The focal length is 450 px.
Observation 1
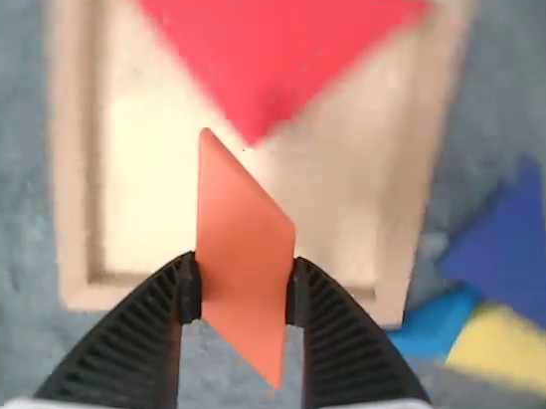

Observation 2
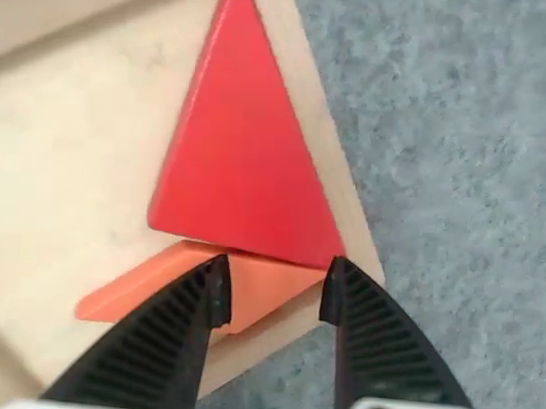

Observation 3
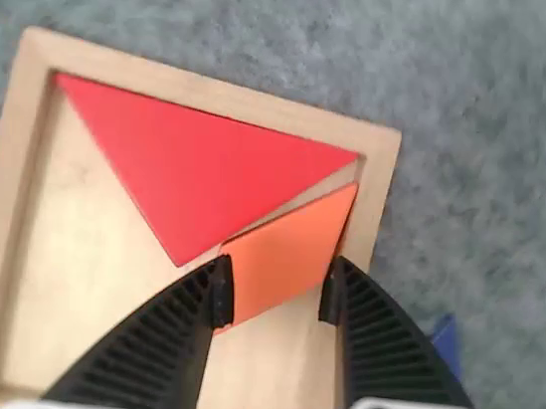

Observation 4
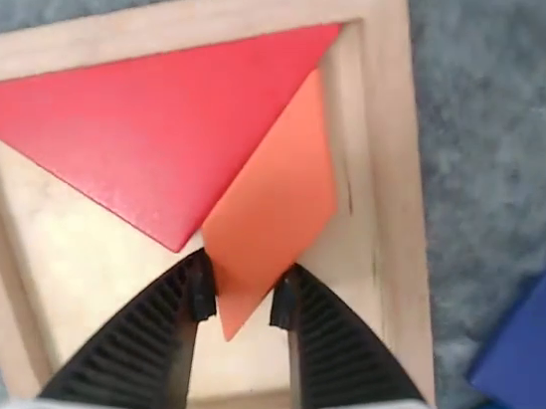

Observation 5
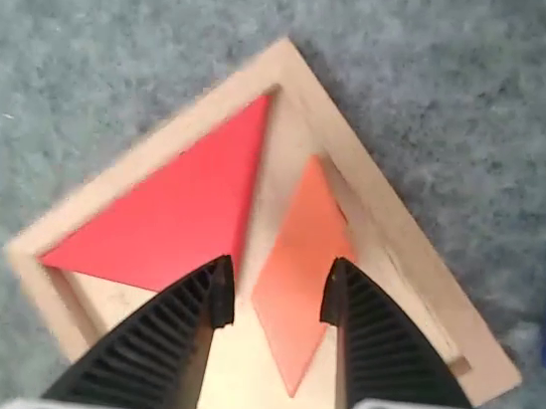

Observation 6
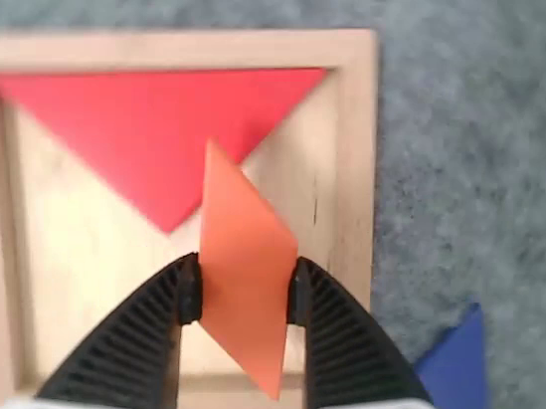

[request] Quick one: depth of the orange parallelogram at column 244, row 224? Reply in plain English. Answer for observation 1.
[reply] The camera is separated from the orange parallelogram at column 244, row 224 by 11.9 cm.
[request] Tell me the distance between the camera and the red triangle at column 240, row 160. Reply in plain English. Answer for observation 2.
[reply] Seen from the camera, the red triangle at column 240, row 160 lies at a depth of 13.3 cm.
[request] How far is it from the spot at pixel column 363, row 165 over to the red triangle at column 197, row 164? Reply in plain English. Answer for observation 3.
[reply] The red triangle at column 197, row 164 lies at a distance from the spot at pixel column 363, row 165 of about 5.5 cm.
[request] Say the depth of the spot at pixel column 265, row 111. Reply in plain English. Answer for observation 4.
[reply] The spot at pixel column 265, row 111 is at a depth of 11.2 cm.
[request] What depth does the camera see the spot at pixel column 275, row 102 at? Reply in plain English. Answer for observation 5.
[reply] The spot at pixel column 275, row 102 lies at roughly 14.1 cm from the camera.
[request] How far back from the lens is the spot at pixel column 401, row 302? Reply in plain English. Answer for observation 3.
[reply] The image puts the spot at pixel column 401, row 302 at a depth of 16.2 cm.
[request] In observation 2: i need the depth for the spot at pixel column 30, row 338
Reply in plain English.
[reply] The image puts the spot at pixel column 30, row 338 at a depth of 12.9 cm.
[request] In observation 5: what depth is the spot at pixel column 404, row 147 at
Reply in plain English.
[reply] As far as I can tell, the spot at pixel column 404, row 147 is 13.8 cm from the camera.
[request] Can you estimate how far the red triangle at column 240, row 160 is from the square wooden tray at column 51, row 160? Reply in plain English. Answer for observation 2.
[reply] The vector from the square wooden tray at column 51, row 160 to the red triangle at column 240, row 160 has a length of 5.1 cm.
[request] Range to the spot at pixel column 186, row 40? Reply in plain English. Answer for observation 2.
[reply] Relative to the camera, the spot at pixel column 186, row 40 sits at a depth of 12.1 cm.
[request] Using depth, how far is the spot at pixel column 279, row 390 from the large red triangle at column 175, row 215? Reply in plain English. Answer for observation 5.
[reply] As the crow flies, the spot at pixel column 279, row 390 to the large red triangle at column 175, row 215 is 6.8 cm.
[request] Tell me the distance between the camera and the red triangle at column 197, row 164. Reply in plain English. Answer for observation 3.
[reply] The depth of the red triangle at column 197, row 164 is 14.5 cm.
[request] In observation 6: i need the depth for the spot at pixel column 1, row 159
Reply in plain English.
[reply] The spot at pixel column 1, row 159 appears at a camera distance of 13.4 cm.
